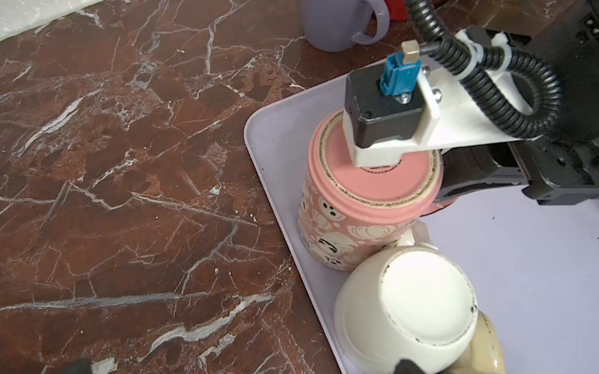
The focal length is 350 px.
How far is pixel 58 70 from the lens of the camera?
1.390 ft

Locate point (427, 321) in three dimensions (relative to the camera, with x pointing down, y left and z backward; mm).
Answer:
(70, -69, -207)

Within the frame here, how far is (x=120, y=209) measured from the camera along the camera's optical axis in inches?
13.46

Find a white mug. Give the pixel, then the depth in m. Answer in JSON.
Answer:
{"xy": [407, 309], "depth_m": 0.209}

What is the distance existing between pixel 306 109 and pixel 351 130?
0.699ft

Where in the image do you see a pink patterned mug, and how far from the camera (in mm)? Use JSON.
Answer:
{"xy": [358, 207], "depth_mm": 221}

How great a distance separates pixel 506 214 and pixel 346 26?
0.239 metres

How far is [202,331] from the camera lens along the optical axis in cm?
29.6

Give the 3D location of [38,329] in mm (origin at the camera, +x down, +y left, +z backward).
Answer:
(124, 241, -290)

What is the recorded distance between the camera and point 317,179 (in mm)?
233

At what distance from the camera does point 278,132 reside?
382 mm

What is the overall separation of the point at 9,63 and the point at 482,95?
1.851 feet

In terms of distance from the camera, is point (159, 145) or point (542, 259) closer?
point (542, 259)

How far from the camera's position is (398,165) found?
9.12 inches

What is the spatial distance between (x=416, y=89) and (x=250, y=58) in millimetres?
298

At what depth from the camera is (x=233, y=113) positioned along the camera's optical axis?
15.62 inches

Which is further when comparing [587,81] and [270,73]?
[270,73]

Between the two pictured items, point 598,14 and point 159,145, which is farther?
point 159,145

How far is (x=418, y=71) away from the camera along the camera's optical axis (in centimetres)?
17.1
